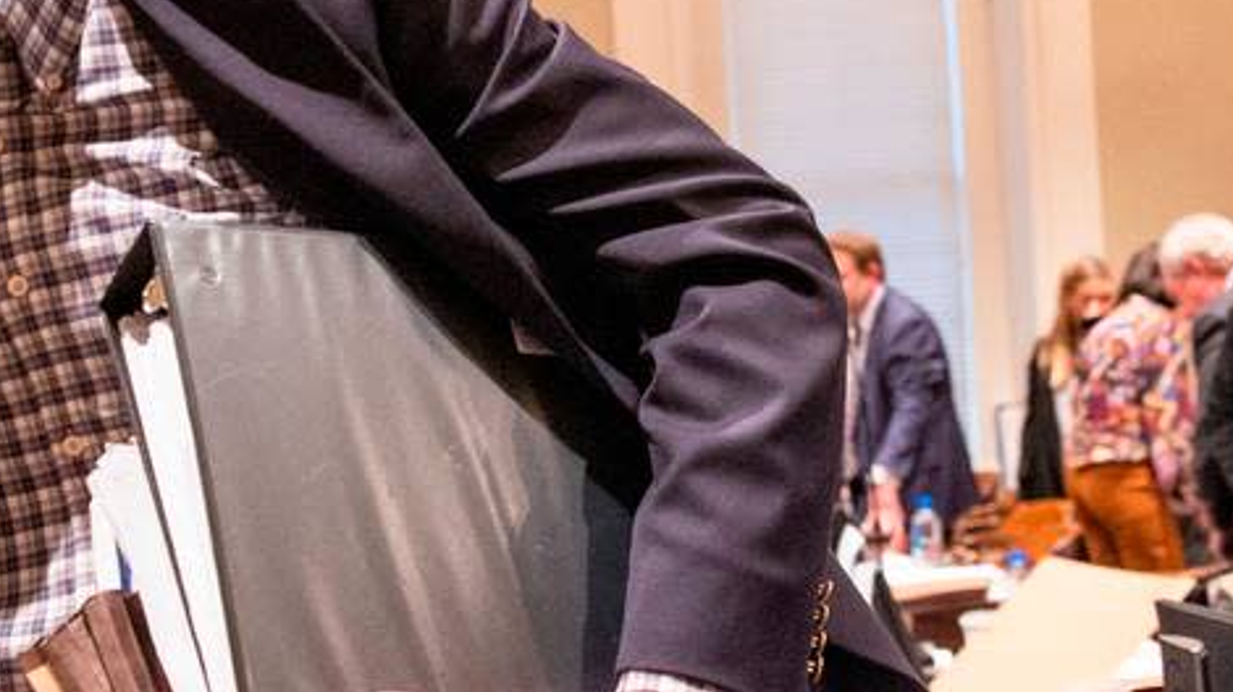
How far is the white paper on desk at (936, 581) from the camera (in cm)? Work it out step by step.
Endpoints: (881, 576), (1007, 578)
True size ≈ 24.3 cm
Size in pixels = √((1007 − 881)² + (578 − 576)²) = 126 px
Focal length ≈ 1970 px
Distance from the camera = focal length × true size / size in pixels = 1970 × 24.3 / 126 = 379.9 cm
